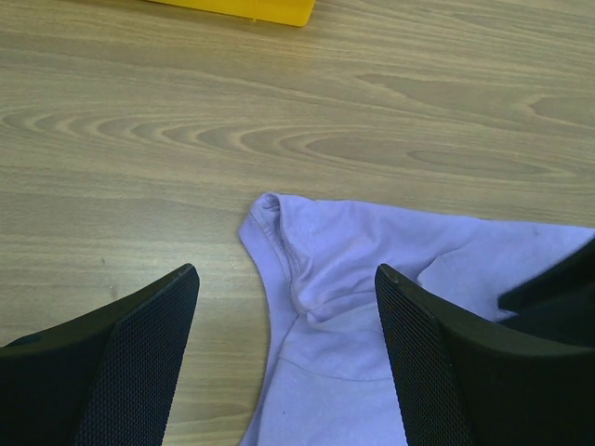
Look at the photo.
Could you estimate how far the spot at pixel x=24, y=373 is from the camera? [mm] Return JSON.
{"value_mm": 58}
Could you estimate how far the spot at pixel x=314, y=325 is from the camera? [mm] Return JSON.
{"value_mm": 275}
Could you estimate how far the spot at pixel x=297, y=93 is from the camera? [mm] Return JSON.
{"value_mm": 327}
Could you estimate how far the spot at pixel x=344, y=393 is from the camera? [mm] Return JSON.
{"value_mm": 271}
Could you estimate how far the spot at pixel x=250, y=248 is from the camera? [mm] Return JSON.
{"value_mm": 287}
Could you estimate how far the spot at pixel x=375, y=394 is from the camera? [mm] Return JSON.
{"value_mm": 276}
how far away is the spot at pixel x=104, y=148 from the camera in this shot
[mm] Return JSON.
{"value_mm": 285}
